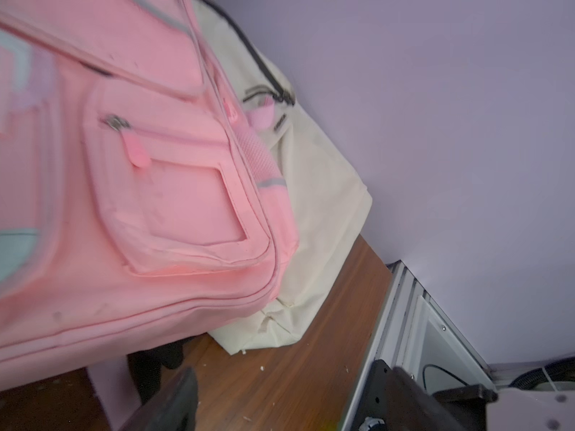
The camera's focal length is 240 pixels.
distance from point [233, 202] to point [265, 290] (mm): 65
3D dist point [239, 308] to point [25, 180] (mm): 138
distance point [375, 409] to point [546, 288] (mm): 313
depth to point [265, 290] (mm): 167
